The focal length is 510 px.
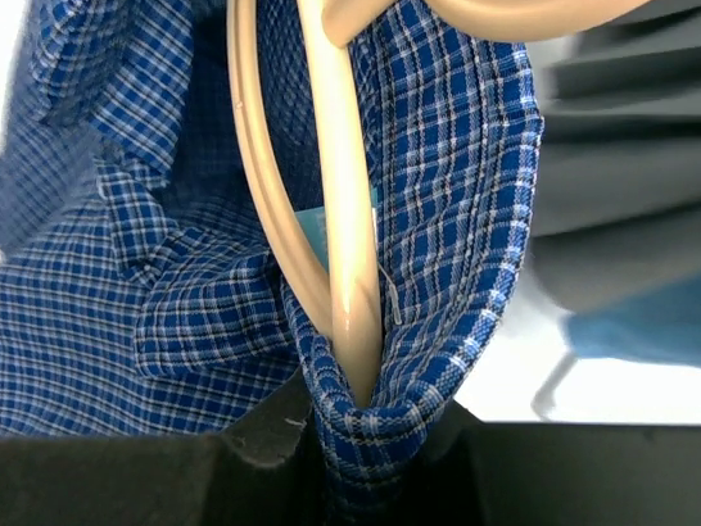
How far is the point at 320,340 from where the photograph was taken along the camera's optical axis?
106 mm

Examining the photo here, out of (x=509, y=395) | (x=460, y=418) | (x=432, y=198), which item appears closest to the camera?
(x=460, y=418)

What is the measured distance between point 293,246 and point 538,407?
0.443 meters

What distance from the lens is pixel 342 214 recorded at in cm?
10.6

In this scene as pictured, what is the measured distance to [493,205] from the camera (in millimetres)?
93

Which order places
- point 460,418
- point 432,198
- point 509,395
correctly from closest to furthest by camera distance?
point 460,418 < point 432,198 < point 509,395

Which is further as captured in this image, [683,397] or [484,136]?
[683,397]

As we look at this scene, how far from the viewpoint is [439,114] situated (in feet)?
0.351

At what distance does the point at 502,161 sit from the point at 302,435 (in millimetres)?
61

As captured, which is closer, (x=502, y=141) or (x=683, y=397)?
(x=502, y=141)

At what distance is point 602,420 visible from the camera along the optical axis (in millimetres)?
501

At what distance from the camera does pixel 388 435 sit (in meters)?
0.073

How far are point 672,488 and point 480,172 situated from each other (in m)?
0.074

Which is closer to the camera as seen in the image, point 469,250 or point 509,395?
point 469,250

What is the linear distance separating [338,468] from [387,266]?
0.154 ft

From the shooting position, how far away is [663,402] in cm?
52.7

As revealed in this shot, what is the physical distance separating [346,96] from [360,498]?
80 mm

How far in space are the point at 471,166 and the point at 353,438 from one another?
57mm

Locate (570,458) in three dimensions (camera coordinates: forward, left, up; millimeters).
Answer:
(32, -14, -13)

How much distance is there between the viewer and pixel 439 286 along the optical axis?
3.74 inches

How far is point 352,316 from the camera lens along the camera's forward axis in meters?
0.103

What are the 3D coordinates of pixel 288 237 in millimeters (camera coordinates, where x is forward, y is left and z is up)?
(120, 15, 6)

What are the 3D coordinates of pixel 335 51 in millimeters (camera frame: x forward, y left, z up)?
(113, 4, 47)
